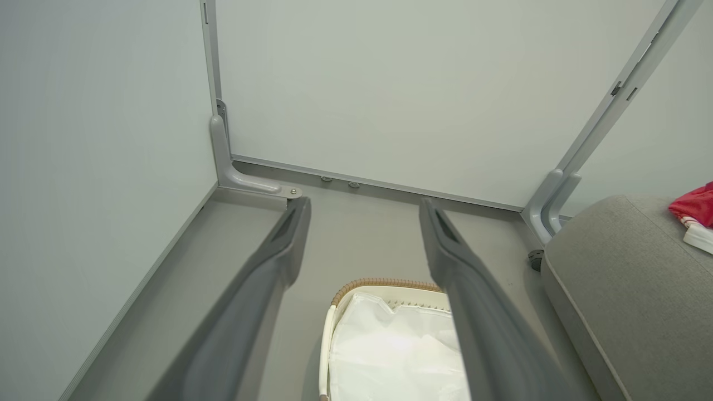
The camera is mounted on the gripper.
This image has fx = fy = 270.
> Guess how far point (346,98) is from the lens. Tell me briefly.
Around 68.1 cm.
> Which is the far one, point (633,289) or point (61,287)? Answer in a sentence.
Point (633,289) lies farther out.
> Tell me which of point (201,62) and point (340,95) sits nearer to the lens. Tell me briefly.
Going with point (201,62).
